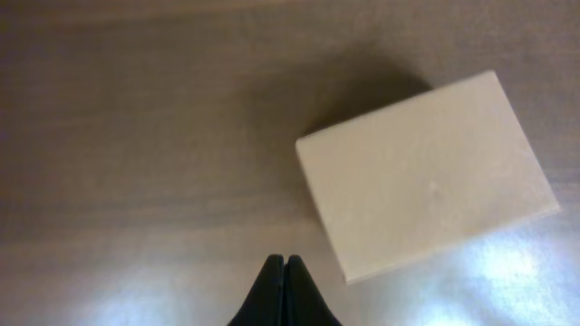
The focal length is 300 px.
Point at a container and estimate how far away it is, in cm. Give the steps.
Position in the image: (426, 185)
Opposite edges: (319, 213), (525, 138)
Apparent size = √((525 - 319)² + (213 - 138)²) = 219 px
Actual size ≈ 20.5 cm
Depth = focal length · actual size / apparent size = 300 · 20.5 / 219 = 28.1 cm
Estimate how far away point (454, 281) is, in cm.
38.4
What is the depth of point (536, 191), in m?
0.271
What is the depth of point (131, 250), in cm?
38.4
